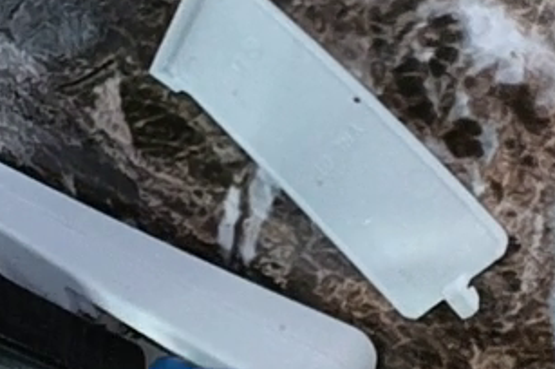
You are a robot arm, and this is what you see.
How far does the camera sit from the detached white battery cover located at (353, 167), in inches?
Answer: 3.5 in
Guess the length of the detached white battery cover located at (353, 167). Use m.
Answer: 0.062 m
